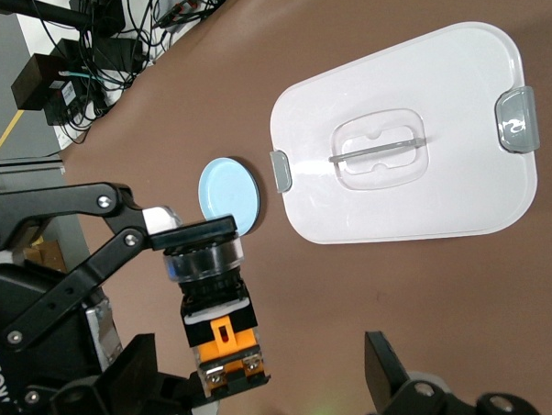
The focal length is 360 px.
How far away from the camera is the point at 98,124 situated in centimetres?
110.2

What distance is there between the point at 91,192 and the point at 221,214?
27.43 inches

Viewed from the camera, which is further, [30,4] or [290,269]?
[30,4]

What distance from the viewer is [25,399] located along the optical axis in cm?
15.6

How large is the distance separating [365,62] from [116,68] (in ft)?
2.563

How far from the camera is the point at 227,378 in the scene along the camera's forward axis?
162mm

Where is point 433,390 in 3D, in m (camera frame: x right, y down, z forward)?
(0.045, 0.053, 0.100)

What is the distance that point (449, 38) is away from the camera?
0.383 metres

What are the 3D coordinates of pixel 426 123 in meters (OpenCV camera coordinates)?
(0.178, -0.099, 0.414)

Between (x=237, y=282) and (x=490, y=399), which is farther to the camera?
(x=237, y=282)

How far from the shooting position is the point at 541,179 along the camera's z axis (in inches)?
18.93

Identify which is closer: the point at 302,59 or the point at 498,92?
the point at 498,92

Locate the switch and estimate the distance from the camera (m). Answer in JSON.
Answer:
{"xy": [217, 310], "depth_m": 0.157}

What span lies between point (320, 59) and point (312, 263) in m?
0.393

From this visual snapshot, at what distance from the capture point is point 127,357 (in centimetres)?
12.8

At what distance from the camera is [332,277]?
707 millimetres

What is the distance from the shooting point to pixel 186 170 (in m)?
0.903

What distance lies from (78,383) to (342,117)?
0.429 m
